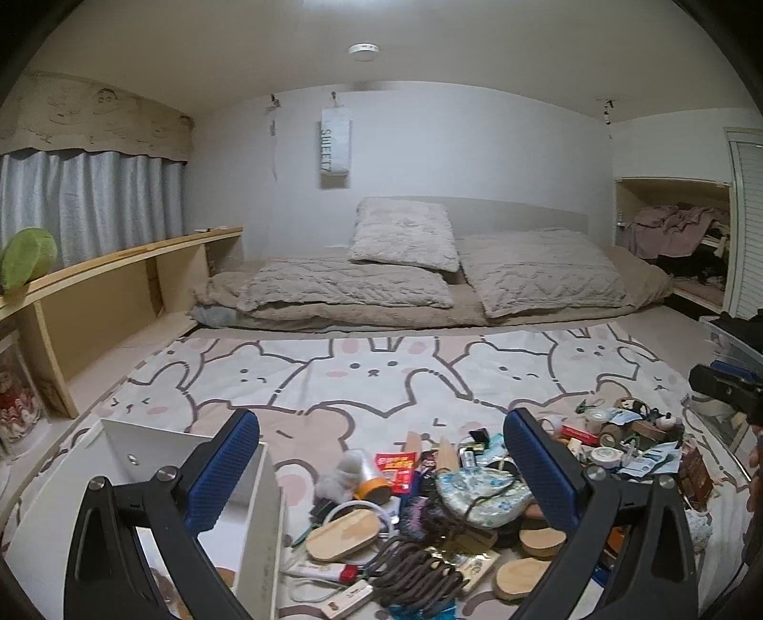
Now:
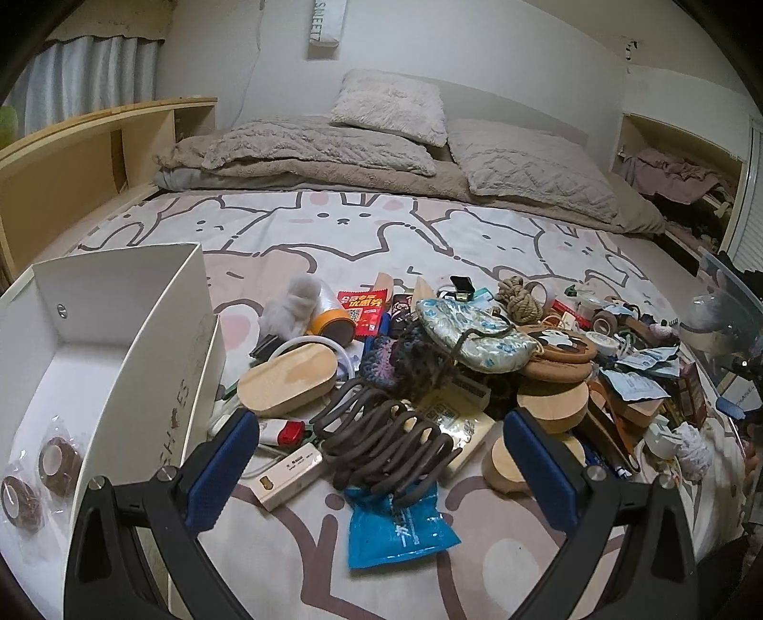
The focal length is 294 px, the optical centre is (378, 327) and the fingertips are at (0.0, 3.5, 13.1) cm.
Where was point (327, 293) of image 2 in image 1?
[367, 462]
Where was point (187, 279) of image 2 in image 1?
[263, 476]
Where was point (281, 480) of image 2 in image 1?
[343, 604]
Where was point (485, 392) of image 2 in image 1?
[493, 534]
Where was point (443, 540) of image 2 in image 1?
out of view
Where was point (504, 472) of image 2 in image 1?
[506, 589]
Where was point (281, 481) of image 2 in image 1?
[343, 605]
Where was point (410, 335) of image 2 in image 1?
[432, 505]
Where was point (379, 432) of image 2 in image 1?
[412, 572]
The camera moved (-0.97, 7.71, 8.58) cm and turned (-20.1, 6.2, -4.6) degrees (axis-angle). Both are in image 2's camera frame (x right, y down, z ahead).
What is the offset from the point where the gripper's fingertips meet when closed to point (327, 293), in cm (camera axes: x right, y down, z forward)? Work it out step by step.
Same point in image 1: (367, 462)
Lens distortion: too large to triangulate
Depth ≈ 30.5 cm
Right of the camera = (x - centre x) × depth / focal length = (327 - 378) × 30.5 / 294 = -5.3 cm
Down from the camera = (y - centre y) × depth / focal length = (293 - 327) × 30.5 / 294 = -3.5 cm
From the fingertips = (right, down, depth) - fingertips = (-5.3, -3.5, 30.5) - (0.0, 3.5, 13.1) = (-5.3, -7.0, 17.4) cm
Between the fingers? no
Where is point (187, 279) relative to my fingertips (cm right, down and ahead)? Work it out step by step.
Same point in image 1: (263, 476)
Lens distortion: too large to triangulate
Depth ≈ 17.2 cm
Right of the camera ≈ -13.3 cm
Down from the camera ≈ -3.4 cm
From the fingertips = (right, down, depth) - fingertips = (-13.3, -3.4, 17.2) - (0.0, 3.5, 13.1) = (-13.3, -6.9, 4.1) cm
Between the fingers? no
